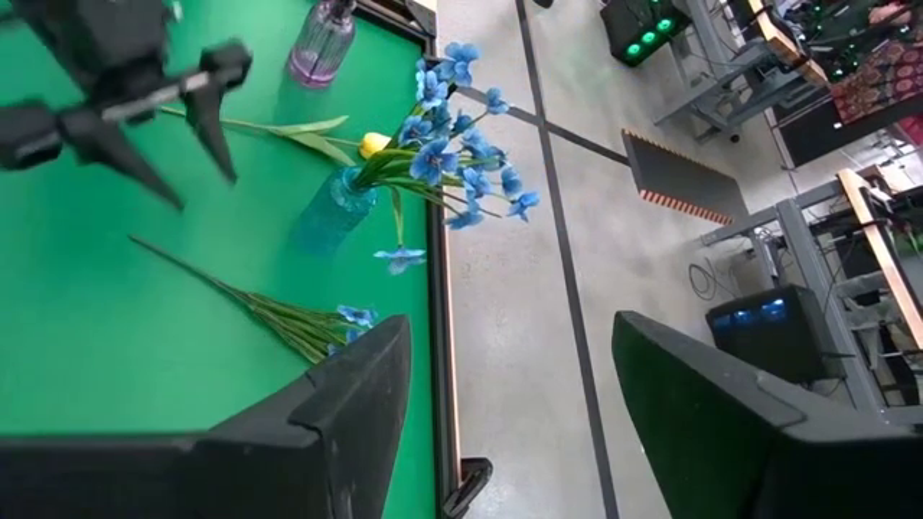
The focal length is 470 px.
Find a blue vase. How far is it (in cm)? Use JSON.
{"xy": [341, 203], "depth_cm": 46.5}
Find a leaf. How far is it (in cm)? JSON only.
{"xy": [309, 139], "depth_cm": 59.1}
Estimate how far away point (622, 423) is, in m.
1.955
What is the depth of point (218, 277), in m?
0.483
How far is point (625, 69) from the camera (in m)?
3.253
